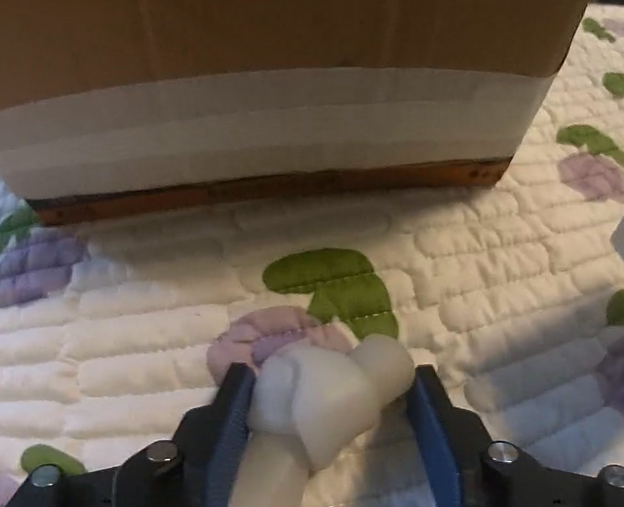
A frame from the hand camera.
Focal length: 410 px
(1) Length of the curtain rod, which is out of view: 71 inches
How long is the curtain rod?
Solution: The curtain rod is 71 inches long.
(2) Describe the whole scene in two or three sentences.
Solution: A brown cardboard box with a broad whitish band along its lower part sits on a white quilted cloth decorated with purple and green shapes. At the bottom, dark gripper jaws with blue inner pads are on either side of a whitish, rounded object. Shadows fall across parts of the cloth.
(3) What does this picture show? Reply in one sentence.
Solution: A gripper's two jaws are around a pale, lumpy, translucent object above a white quilted cloth, with a cardboard box in front of them.
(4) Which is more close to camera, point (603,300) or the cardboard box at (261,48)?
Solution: The cardboard box at (261,48).
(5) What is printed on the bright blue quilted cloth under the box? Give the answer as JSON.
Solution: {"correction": "the quilted cloth is white, not bright blue", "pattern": "purple flower shapes and green leaf shapes"}
